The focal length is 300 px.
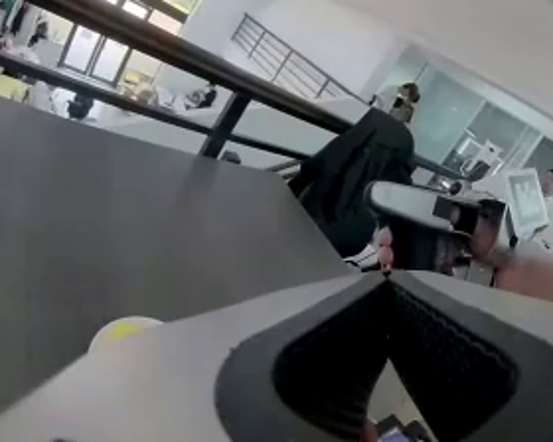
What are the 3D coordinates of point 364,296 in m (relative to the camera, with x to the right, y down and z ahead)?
(0.026, 0.025, 0.095)

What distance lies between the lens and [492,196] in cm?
24.0

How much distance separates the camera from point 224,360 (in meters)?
0.075

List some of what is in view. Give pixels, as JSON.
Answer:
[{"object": "yellow corn cob", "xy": [125, 326]}]

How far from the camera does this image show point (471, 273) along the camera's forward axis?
0.786 feet

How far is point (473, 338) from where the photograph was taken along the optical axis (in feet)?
0.208

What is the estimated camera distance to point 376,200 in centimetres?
24.7

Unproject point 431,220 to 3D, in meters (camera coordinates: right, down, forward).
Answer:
(0.128, 0.005, 0.234)

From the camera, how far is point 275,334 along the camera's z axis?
0.268 feet

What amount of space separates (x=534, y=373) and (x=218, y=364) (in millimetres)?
68

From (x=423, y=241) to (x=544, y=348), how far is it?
22.3cm

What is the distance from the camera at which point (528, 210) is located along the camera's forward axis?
0.228 metres

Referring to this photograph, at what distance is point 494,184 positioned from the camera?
24.2cm
